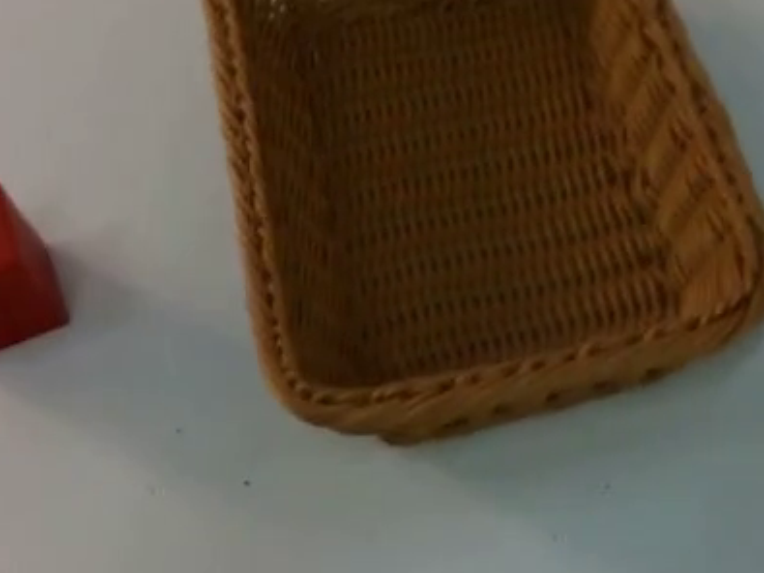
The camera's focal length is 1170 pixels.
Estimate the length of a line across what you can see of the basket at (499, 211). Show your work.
Physical size: about 19.8 cm
Edges: (235, 196), (728, 121)
Apparent size = sqrt((728 - 235)^2 + (196 - 121)^2) = 499 px
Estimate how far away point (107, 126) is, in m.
0.582
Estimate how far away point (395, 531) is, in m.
0.464
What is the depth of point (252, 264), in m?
0.452
